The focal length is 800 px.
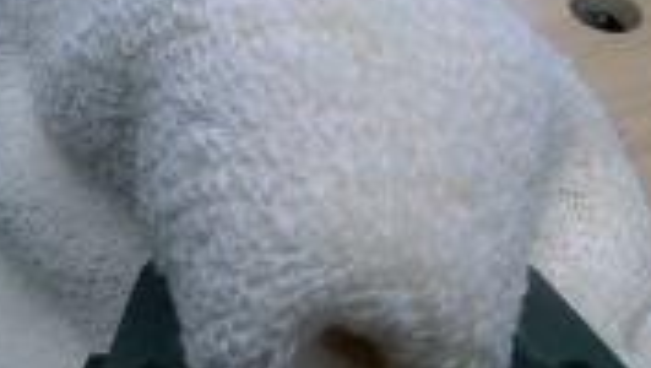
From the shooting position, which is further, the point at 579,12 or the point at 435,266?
the point at 579,12

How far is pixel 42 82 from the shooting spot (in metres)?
0.108

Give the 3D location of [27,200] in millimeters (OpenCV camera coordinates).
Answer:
(-45, 2, 116)

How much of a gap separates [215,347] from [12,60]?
0.067 m

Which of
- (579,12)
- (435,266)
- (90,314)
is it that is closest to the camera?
(435,266)

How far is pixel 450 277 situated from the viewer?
0.077m

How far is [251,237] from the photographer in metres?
0.075

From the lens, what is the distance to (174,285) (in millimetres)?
81

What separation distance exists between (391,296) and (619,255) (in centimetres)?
5.5

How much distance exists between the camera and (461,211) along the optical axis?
0.266 feet

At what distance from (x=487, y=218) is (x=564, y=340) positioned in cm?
1.4

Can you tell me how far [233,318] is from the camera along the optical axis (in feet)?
0.244

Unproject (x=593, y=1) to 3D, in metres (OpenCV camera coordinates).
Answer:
(0.182, -0.123, 0.581)

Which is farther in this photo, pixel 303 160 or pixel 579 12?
pixel 579 12

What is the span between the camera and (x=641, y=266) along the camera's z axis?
0.120 meters

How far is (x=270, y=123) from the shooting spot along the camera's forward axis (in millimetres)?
79

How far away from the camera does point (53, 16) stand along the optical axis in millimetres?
110

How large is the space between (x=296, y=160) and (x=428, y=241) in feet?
0.048

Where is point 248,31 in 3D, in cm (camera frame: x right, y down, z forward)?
(-0.8, -1.5, 8.3)

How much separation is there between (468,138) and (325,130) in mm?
16

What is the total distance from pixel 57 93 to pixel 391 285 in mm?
54

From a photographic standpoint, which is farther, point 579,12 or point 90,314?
point 579,12

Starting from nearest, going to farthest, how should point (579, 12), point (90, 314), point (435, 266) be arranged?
point (435, 266) < point (90, 314) < point (579, 12)
